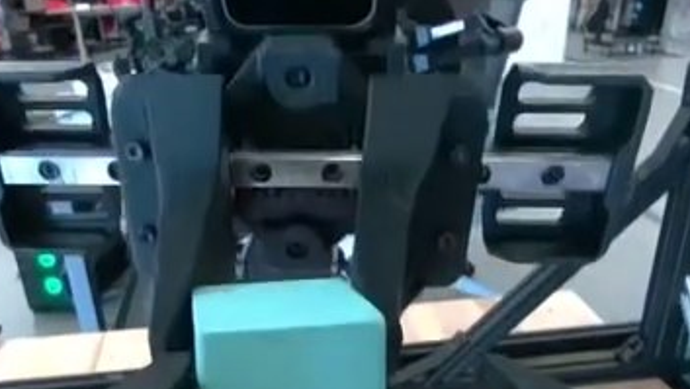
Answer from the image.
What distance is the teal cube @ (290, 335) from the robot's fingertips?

1.5 centimetres.

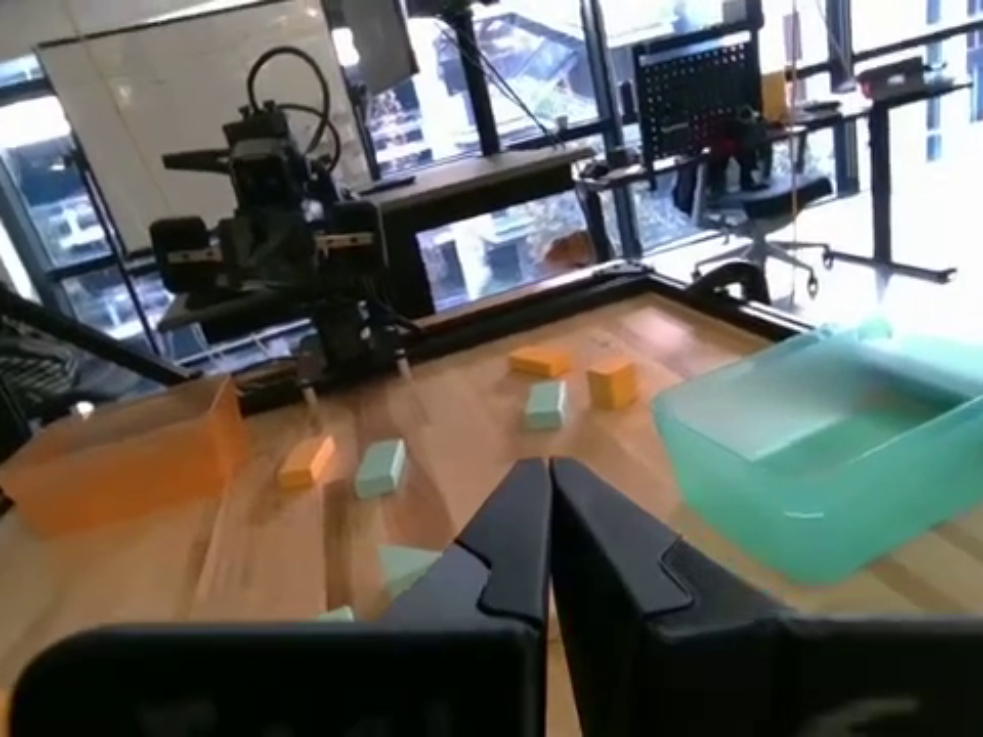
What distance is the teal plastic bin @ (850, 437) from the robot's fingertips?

38.6 centimetres.

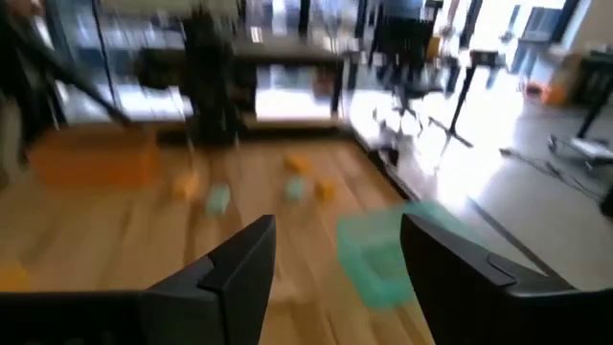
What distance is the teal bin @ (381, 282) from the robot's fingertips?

28.6 centimetres.

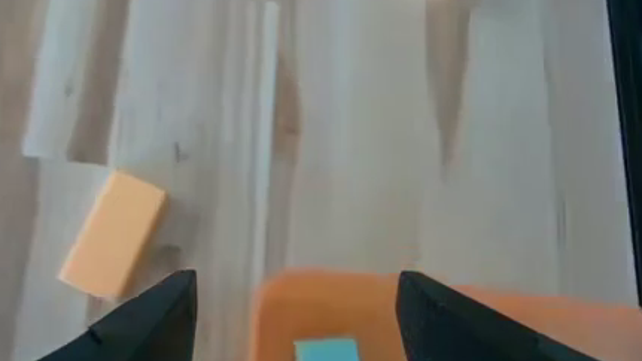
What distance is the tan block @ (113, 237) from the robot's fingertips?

15.4 centimetres.

